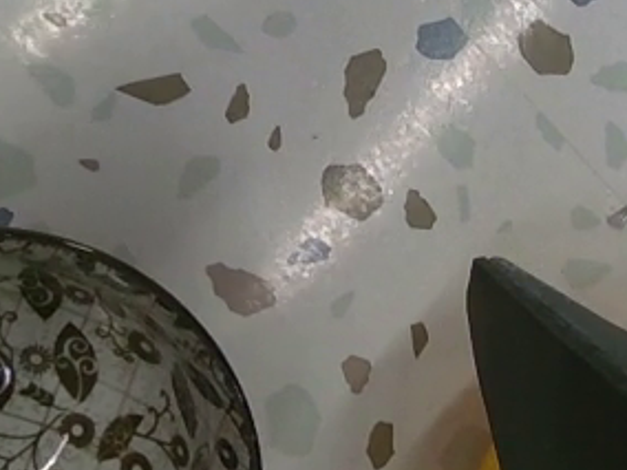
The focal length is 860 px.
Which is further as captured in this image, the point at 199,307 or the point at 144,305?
the point at 199,307

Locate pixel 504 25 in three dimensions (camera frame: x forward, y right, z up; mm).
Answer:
(245, 55, 60)

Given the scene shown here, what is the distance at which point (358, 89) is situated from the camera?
237mm

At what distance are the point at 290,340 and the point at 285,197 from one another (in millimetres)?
40

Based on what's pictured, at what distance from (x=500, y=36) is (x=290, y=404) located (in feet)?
0.395

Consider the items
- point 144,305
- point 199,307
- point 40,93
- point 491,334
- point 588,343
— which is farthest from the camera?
point 199,307

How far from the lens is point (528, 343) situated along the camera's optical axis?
4.73 inches

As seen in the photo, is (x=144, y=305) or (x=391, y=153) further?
(x=391, y=153)

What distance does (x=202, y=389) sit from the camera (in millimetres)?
191

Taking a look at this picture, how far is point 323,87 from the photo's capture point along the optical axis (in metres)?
0.235

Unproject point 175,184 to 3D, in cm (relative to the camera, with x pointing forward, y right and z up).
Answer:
(22.8, -3.7, 1.4)

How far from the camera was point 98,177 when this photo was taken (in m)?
0.223

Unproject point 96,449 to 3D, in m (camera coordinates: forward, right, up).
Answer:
(0.222, -0.055, -0.054)

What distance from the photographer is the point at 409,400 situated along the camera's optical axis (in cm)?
25.8

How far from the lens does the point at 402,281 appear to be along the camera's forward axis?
0.823 ft

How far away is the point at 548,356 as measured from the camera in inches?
4.42

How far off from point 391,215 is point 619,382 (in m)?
0.154

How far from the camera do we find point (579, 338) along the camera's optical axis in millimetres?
107

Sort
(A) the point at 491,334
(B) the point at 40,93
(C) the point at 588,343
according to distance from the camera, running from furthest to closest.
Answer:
1. (B) the point at 40,93
2. (A) the point at 491,334
3. (C) the point at 588,343

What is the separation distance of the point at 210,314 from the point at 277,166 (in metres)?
0.044

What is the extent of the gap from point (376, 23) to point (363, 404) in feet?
0.355

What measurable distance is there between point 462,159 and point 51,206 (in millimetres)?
115

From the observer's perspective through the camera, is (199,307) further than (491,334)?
Yes
